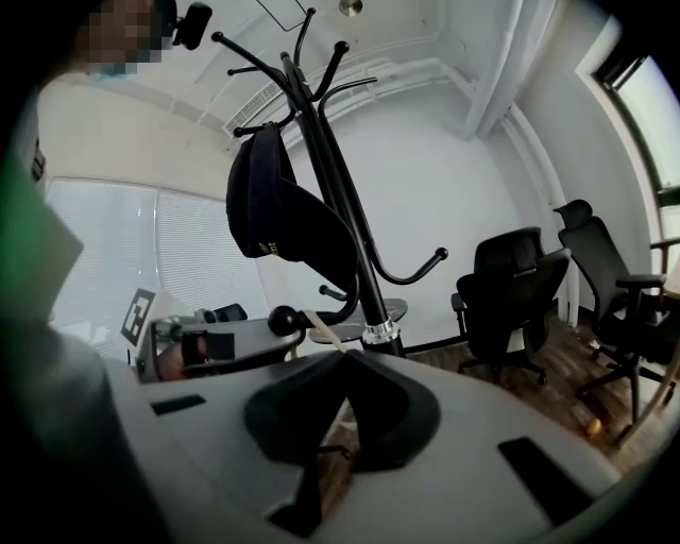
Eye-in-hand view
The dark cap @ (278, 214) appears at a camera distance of 156 millimeters.
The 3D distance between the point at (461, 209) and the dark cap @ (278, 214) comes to 1684 millimeters.
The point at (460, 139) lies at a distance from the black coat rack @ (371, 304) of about 2064 millimeters.
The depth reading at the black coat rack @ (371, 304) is 203 millimeters.
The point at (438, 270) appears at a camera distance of 1381 millimeters.
